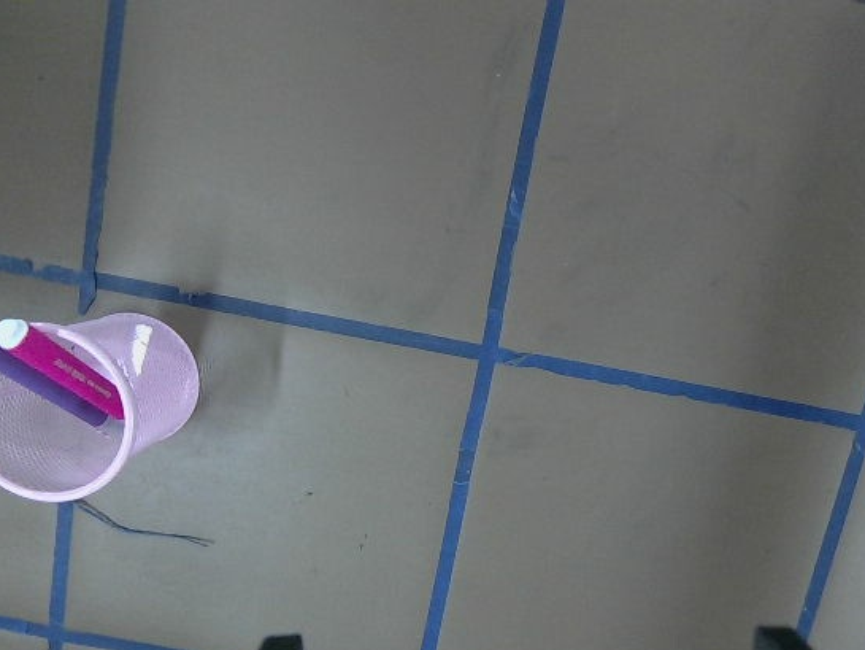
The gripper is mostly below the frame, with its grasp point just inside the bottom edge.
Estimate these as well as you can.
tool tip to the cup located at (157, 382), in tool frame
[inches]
left: 7.2 / up: 1.2 / forward: 9.6
